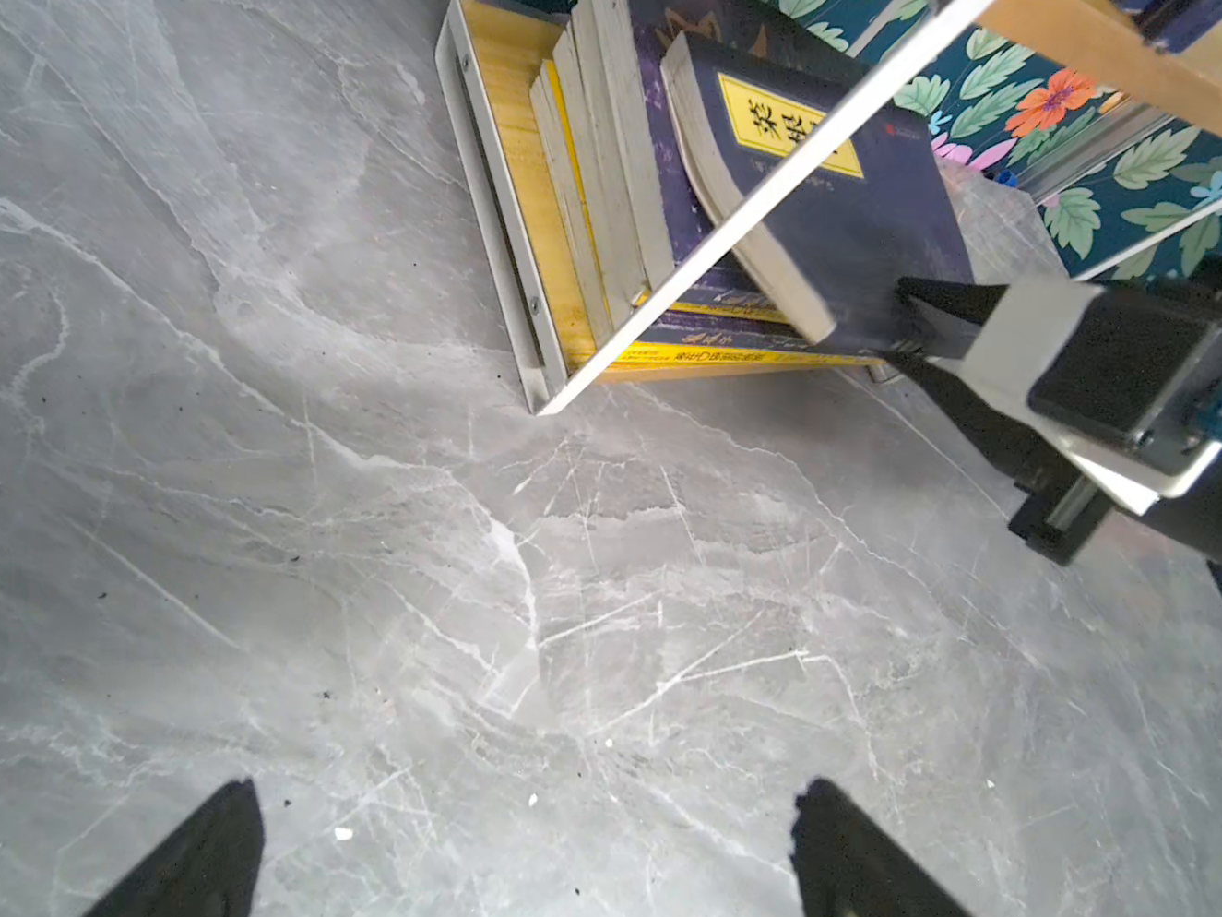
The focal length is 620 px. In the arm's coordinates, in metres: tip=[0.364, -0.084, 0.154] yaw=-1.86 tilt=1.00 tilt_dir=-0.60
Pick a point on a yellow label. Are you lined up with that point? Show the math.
Yellow label: at (773, 119)
Going straight down, the gripper lands at: (350, 810)
Error right in the picture: about 0.119 m
Error up in the picture: about 0.235 m
Picture right, in the arm's axes = (cos(yaw), sin(yaw)) = (cos(-1.86), sin(-1.86)) = (-0.285, -0.958)
Picture up, in the arm's axes = (-sin(yaw), cos(yaw)) = (0.958, -0.285)
Move = error right * picture right + error up * picture up = 0.119 * (-0.285, -0.958) + 0.235 * (0.958, -0.285) = (0.191, -0.181) m
Goal = tip + move = (0.364, -0.084) + (0.191, -0.181) = (0.555, -0.265) m
Distance to move = sqrt(0.191^2 + (-0.181)^2) = 0.263 m
Lined up (within 0.02 m)? 0.263 >= 0.02, so no
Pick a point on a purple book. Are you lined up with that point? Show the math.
Purple book: at (650, 8)
Going straight down, the gripper lands at: (350, 810)
Error right in the picture: about 0.066 m
Error up in the picture: about 0.274 m
Picture right, in the arm's axes = (cos(yaw), sin(yaw)) = (cos(-1.86), sin(-1.86)) = (-0.285, -0.958)
Picture up, in the arm's axes = (-sin(yaw), cos(yaw)) = (0.958, -0.285)
Move = error right * picture right + error up * picture up = 0.066 * (-0.285, -0.958) + 0.274 * (0.958, -0.285) = (0.244, -0.141) m
Goal = tip + move = (0.364, -0.084) + (0.244, -0.141) = (0.608, -0.225) m
Distance to move = sqrt(0.244^2 + (-0.141)^2) = 0.282 m
Lined up (within 0.02 m)? 0.282 >= 0.02, so no
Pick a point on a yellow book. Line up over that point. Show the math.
Yellow book: at (719, 354)
Going straight down, the gripper lands at: (350, 810)
Error right in the picture: about 0.141 m
Error up in the picture: about 0.178 m
Picture right, in the arm's axes = (cos(yaw), sin(yaw)) = (cos(-1.86), sin(-1.86)) = (-0.285, -0.958)
Picture up, in the arm's axes = (-sin(yaw), cos(yaw)) = (0.958, -0.285)
Move = error right * picture right + error up * picture up = 0.141 * (-0.285, -0.958) + 0.178 * (0.958, -0.285) = (0.130, -0.186) m
Goal = tip + move = (0.364, -0.084) + (0.130, -0.186) = (0.494, -0.270) m
Distance to move = sqrt(0.130^2 + (-0.186)^2) = 0.227 m
Lined up already (within 0.02 m)? 0.227 >= 0.02, so no
